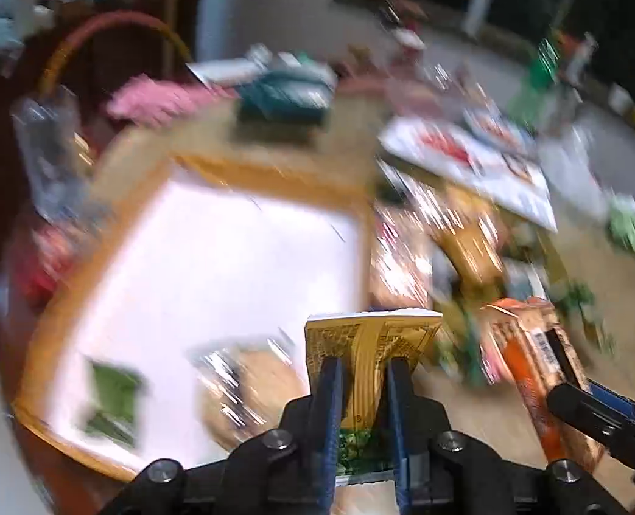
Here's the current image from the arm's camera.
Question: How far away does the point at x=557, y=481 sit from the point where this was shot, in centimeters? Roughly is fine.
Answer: Close to 5 centimeters.

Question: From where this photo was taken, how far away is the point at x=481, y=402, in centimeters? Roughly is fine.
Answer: It's about 32 centimeters away.

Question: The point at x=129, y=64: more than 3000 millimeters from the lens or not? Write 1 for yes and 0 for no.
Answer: 0

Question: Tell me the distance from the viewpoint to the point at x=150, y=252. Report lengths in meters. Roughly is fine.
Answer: Estimated at 0.33 meters.

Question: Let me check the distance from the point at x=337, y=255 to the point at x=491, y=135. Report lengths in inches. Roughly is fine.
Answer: About 20 inches, straight-line.

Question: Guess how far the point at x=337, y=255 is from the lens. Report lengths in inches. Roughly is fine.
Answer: Looks like 15 inches.

